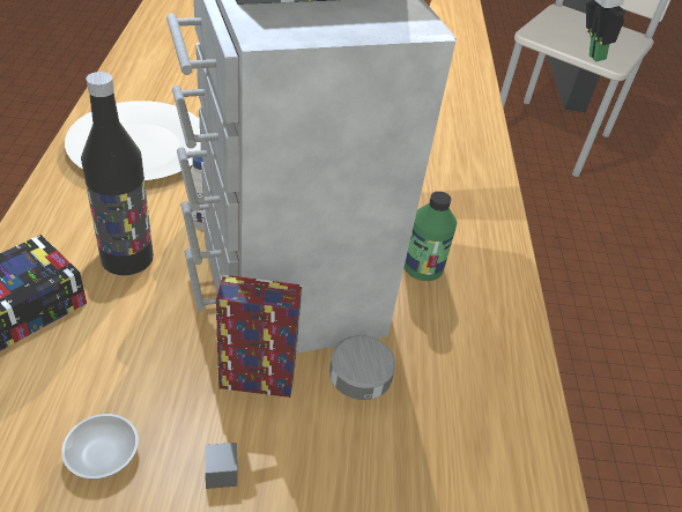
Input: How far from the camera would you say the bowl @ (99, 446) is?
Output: 81 cm.
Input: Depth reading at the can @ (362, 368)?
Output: 89 cm.
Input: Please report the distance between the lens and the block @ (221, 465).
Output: 77 cm.
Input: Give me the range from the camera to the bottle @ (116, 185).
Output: 90 cm.
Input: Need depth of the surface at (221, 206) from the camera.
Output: 80 cm.
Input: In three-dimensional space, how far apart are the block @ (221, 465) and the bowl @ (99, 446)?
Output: 15 cm.
